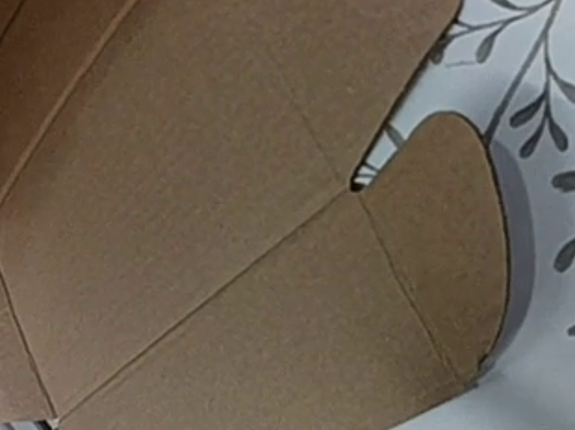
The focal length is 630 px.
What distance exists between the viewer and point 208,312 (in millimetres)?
173

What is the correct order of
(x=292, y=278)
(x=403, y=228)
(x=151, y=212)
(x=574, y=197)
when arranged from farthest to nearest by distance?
(x=151, y=212), (x=292, y=278), (x=403, y=228), (x=574, y=197)

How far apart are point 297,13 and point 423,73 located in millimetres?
36

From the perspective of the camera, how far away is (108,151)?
0.645ft

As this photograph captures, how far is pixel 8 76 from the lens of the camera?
235 mm

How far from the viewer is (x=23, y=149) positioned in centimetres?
23.2

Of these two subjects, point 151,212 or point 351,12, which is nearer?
point 351,12

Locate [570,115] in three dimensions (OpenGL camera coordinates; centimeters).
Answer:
(5.2, 1.8, -10.9)

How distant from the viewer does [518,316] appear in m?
0.119

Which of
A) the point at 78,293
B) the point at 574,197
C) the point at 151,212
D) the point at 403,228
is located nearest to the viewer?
the point at 574,197

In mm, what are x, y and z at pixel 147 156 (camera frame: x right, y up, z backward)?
(-42, 17, -184)

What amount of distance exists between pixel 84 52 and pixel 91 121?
23mm

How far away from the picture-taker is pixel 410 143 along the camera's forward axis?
128 mm

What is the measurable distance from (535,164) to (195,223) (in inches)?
3.72

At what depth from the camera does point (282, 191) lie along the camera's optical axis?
0.153 m

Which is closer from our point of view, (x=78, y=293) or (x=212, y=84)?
(x=212, y=84)

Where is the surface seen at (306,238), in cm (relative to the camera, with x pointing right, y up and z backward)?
(0.5, -0.5, -14.9)

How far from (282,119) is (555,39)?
6.7 centimetres

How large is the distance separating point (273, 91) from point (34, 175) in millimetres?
123

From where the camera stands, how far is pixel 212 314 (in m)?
0.172

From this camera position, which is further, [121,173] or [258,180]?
[121,173]

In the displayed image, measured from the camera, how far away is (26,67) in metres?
0.225
